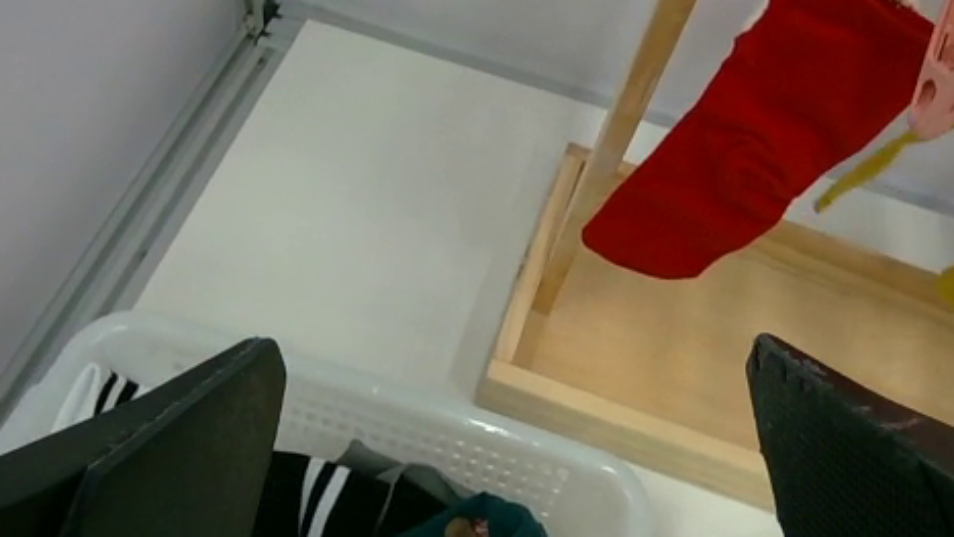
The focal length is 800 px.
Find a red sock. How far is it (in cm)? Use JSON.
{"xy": [822, 74], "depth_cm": 37.0}
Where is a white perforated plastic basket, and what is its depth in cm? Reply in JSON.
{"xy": [581, 489], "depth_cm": 47.5}
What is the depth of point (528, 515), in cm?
40.8
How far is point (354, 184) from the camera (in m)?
0.68
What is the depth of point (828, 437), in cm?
10.8
